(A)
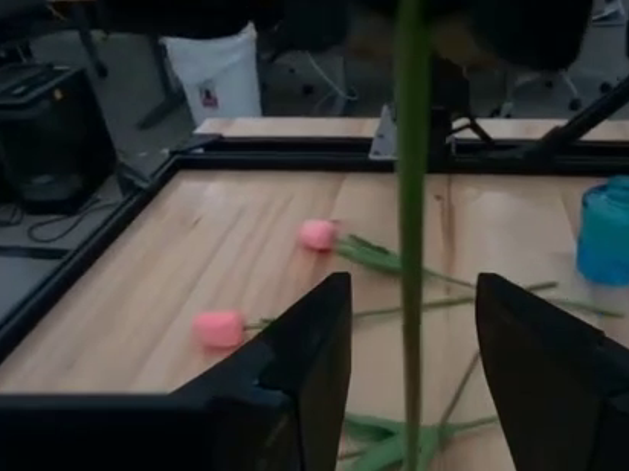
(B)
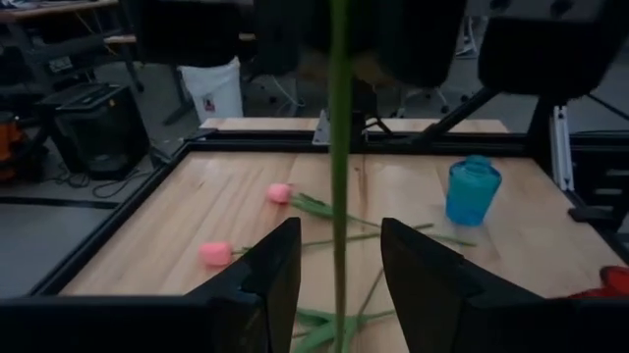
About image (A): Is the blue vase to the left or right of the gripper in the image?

right

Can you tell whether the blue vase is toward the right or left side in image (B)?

right

